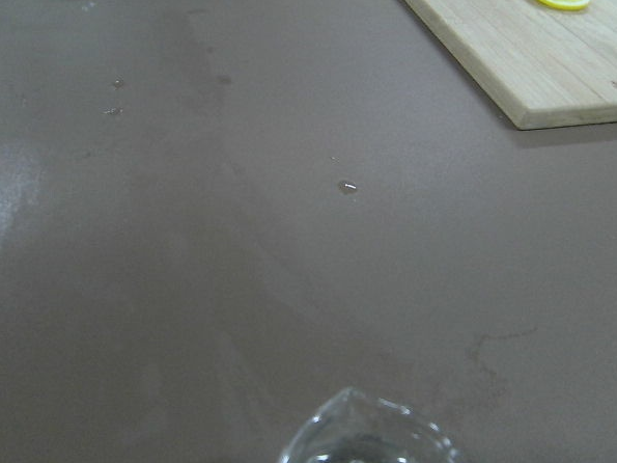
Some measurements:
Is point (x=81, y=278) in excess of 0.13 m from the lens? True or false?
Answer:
True.
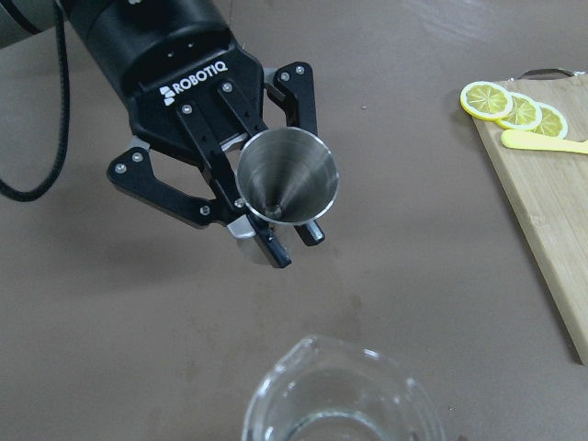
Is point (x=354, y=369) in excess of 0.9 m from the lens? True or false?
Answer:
False.
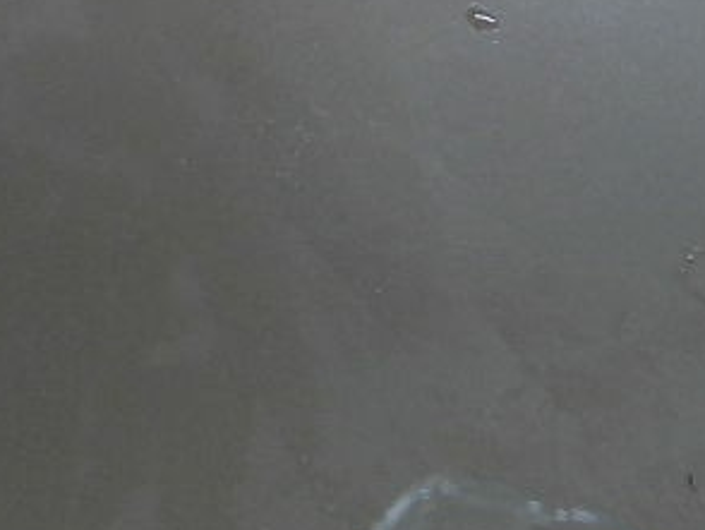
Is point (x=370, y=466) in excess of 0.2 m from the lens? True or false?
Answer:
True.
